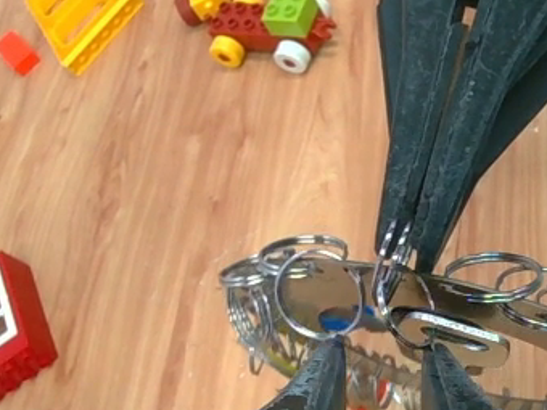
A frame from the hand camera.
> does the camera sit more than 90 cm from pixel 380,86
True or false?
false
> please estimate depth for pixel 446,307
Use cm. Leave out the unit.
15.0
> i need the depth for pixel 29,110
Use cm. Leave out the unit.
70.0
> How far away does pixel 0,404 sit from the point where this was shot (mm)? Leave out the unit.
547
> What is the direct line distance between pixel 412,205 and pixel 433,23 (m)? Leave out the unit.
0.035
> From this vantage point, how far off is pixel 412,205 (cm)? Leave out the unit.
13.8
